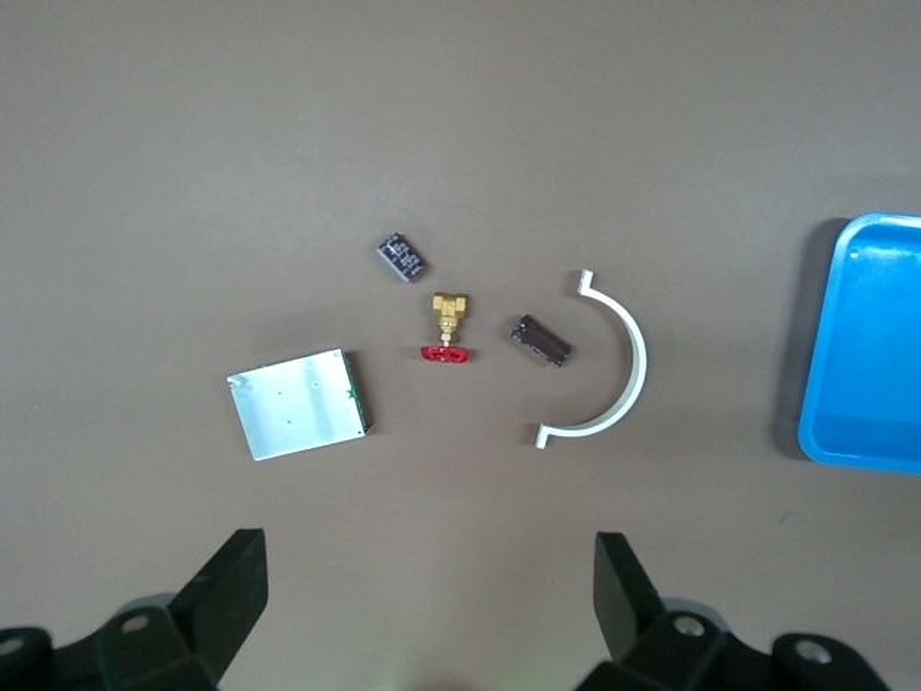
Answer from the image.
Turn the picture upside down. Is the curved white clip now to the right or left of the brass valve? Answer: Left.
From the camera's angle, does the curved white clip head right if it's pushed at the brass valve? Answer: No.
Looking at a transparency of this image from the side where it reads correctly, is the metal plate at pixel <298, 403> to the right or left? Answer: Left.
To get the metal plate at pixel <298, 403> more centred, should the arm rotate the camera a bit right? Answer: No.
